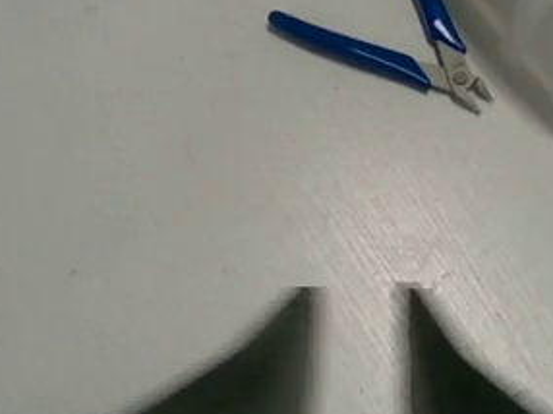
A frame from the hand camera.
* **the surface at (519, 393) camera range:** 0.34 metres
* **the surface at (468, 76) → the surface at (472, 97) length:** 0.01 metres
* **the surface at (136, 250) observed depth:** 0.38 metres
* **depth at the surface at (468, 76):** 0.39 metres
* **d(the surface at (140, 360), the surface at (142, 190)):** 0.08 metres
